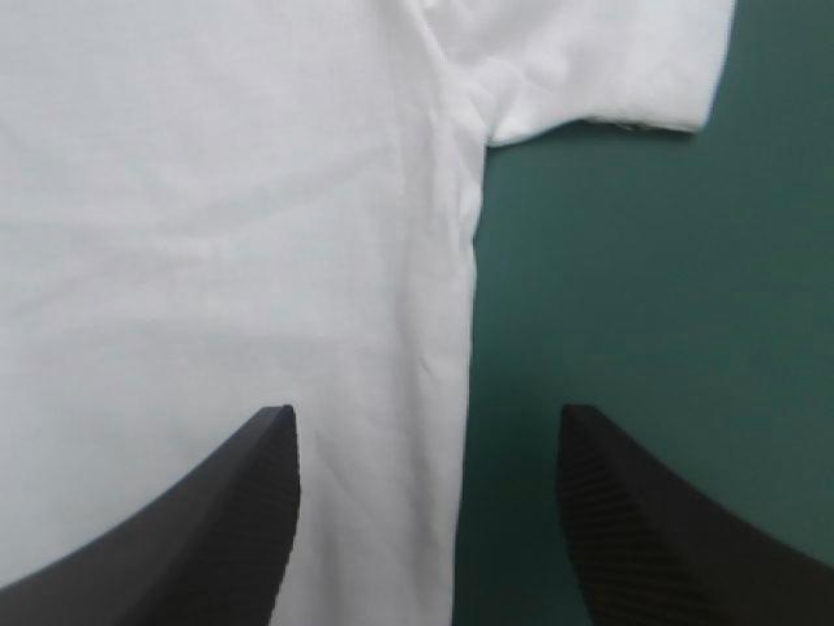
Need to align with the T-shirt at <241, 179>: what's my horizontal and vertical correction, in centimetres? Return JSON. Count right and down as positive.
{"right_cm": -5.0, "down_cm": -3.7}
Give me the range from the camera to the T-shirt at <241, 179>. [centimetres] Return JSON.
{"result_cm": 17.9}
